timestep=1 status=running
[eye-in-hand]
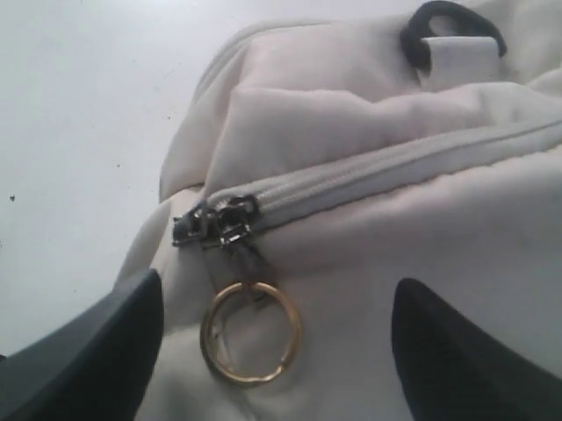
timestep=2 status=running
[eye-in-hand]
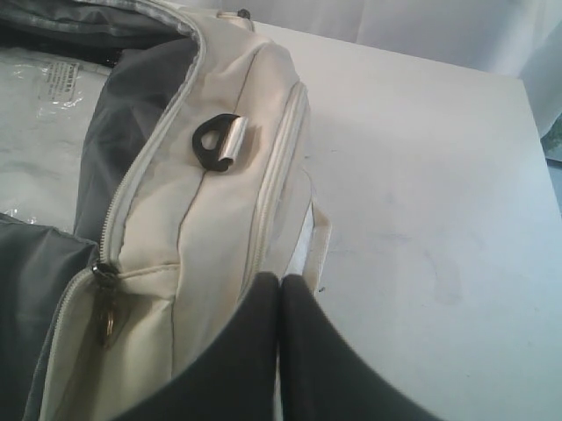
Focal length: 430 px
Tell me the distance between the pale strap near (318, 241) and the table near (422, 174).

Roughly 19.0 cm.

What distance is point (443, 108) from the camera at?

Roughly 62.1 cm.

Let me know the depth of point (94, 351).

Roughly 25.0 cm.

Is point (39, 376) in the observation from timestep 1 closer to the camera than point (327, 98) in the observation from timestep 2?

Yes.

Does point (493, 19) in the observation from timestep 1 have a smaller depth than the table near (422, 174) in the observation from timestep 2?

Yes.

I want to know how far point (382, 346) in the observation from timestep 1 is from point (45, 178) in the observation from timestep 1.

Roughly 29.9 cm.

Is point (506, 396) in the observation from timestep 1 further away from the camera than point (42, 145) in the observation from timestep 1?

No.

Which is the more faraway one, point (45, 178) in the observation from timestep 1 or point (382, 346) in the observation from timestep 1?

Point (45, 178) in the observation from timestep 1.

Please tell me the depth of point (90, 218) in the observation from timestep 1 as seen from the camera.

Roughly 32.3 cm.

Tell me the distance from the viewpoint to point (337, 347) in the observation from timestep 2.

Roughly 8.2 cm.

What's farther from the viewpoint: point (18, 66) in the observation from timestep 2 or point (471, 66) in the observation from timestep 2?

Point (471, 66) in the observation from timestep 2.

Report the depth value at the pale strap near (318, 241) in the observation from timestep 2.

Roughly 42.1 cm.

